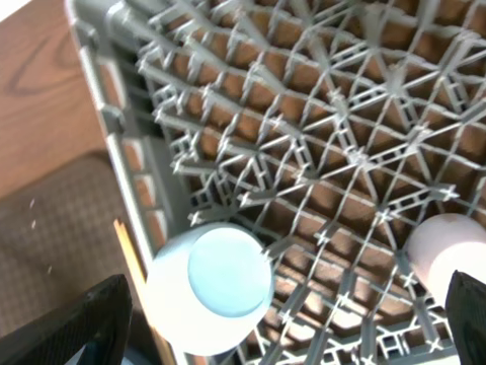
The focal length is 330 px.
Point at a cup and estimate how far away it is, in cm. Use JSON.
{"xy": [210, 282], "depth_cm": 27.8}
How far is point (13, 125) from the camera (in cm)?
47.6
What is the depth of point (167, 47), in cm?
38.6
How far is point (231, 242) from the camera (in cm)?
30.7
